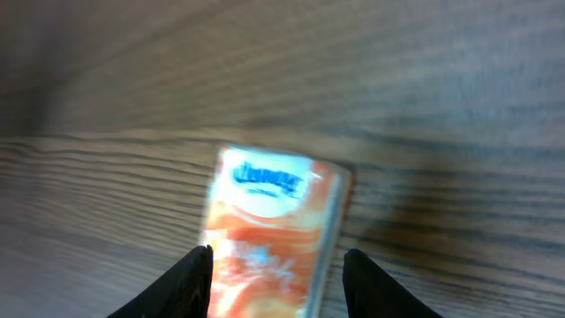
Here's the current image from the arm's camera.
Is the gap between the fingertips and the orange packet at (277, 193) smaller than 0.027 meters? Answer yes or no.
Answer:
No
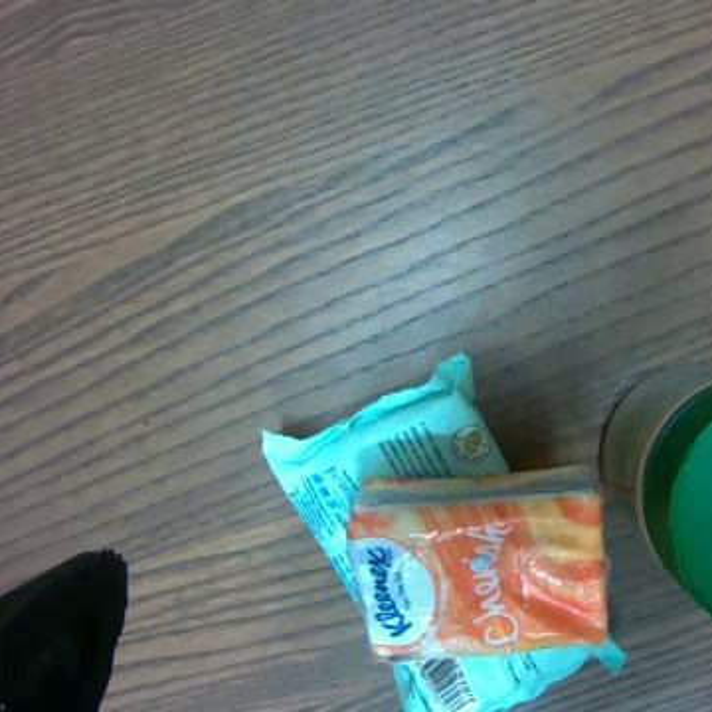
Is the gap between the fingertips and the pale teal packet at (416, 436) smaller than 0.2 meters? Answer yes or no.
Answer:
Yes
